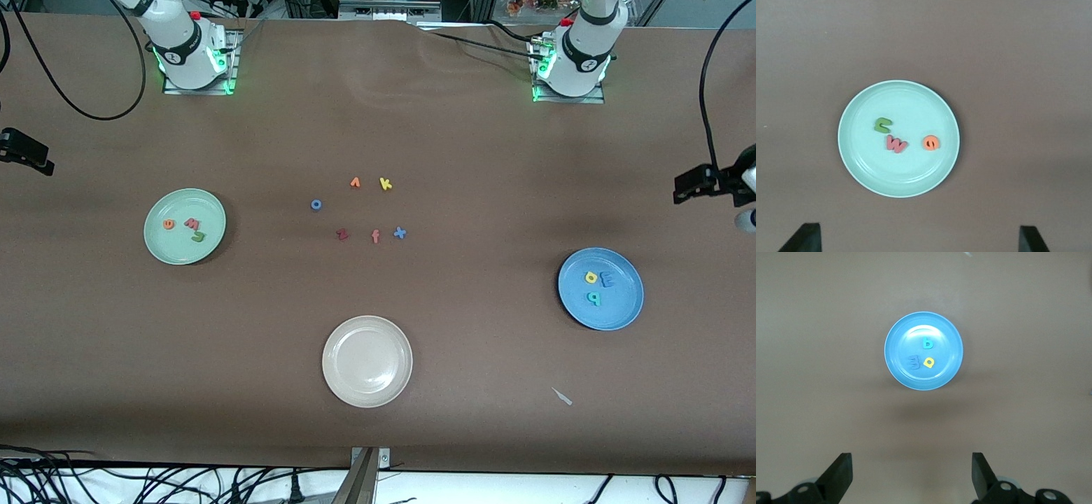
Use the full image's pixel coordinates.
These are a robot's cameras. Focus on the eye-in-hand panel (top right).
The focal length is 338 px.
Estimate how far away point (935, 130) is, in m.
0.564
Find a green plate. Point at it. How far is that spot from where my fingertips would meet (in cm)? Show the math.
Where the fingertips would meet: pixel (923, 233), depth ≈ 16.4 cm
Green plate: pixel (883, 172), depth ≈ 57.7 cm
Ahead = object depth - fingertip depth = 57.7 - 16.4 = 41.3 cm
Right of the fingertips ≈ -9.5 cm
Down from the fingertips ≈ 4.6 cm
Straight-line distance = √(ahead² + right² + down²) = √(41.3² + (-9.5)² + 4.6²) = 42.6 cm
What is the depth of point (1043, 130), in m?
0.566
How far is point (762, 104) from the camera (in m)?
0.567
